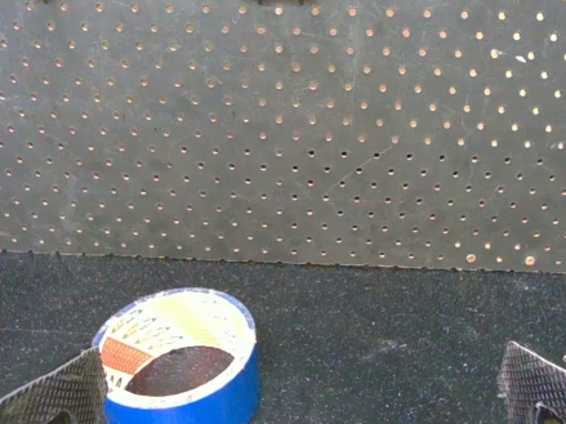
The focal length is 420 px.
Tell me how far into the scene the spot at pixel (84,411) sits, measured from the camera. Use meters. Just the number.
0.089
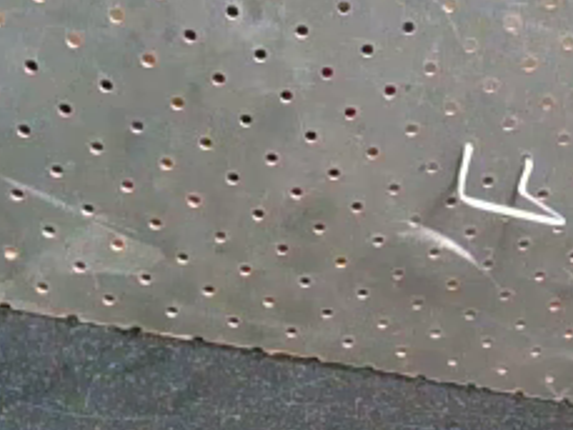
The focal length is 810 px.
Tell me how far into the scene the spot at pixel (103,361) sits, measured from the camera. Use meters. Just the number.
0.351
